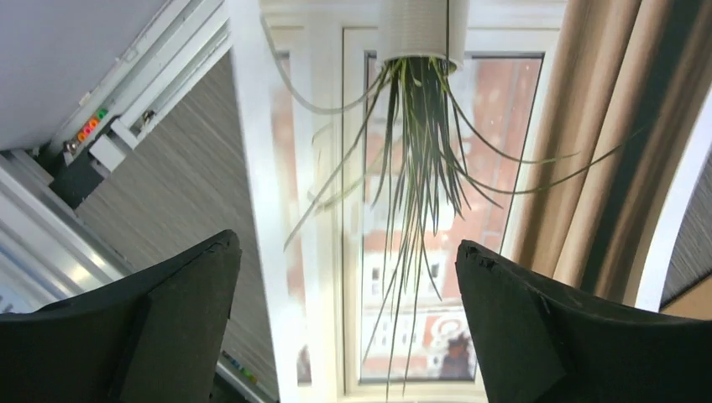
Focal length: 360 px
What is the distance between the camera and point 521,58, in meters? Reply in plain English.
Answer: The distance between the lens and point 521,58 is 0.224 m.
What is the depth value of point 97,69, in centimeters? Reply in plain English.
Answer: From the viewpoint of this photo, point 97,69 is 26.6 cm away.
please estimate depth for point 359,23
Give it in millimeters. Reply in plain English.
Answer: The distance from the camera to point 359,23 is 218 mm.
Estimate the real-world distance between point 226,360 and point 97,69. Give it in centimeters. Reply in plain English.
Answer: Straight-line distance, point 226,360 to point 97,69: 26.2 cm.
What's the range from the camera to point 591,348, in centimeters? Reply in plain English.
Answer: Point 591,348 has a depth from the camera of 6.5 cm.
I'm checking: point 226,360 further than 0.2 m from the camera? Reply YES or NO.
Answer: YES.
